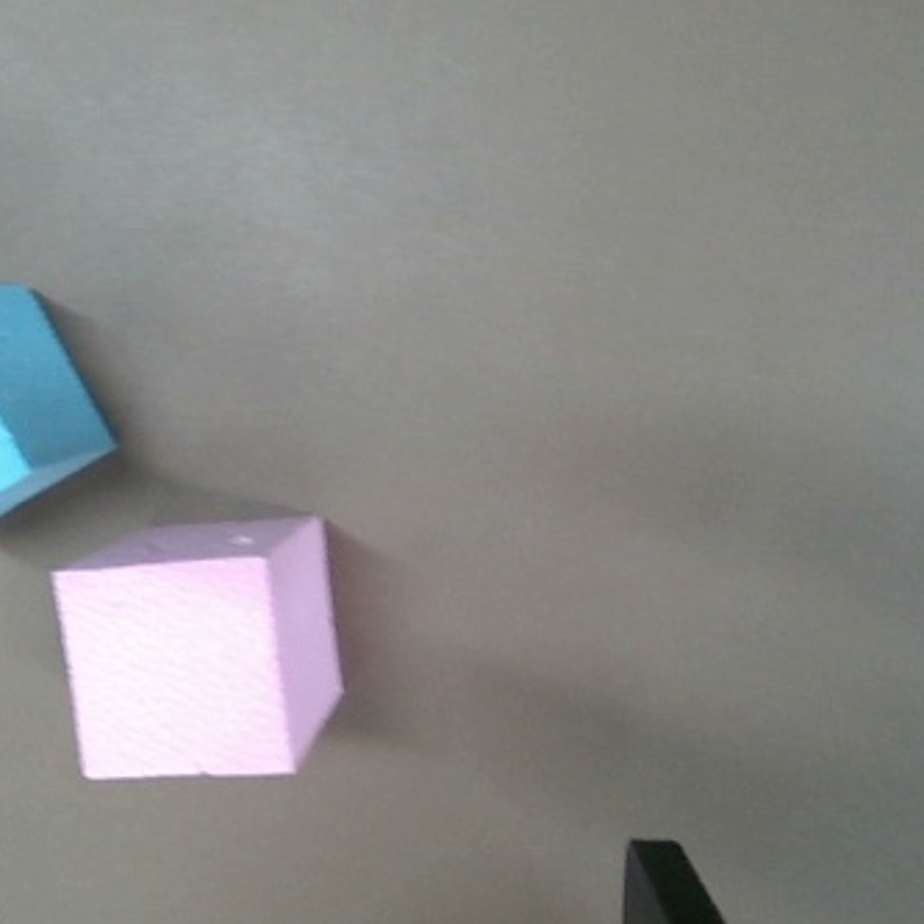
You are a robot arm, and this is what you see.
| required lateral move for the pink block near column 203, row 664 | left |
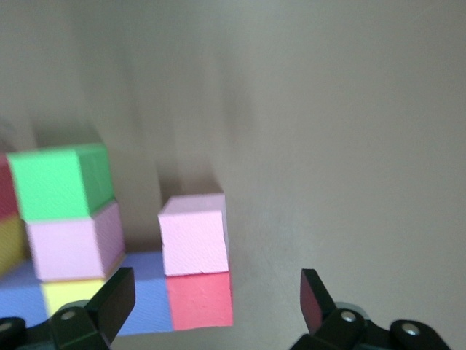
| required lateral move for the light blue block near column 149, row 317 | left |
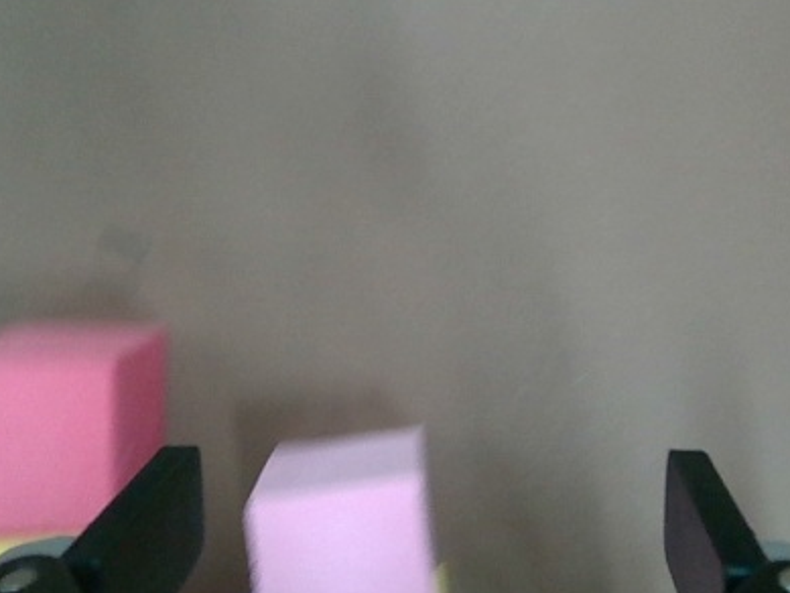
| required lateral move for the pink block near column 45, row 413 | left |
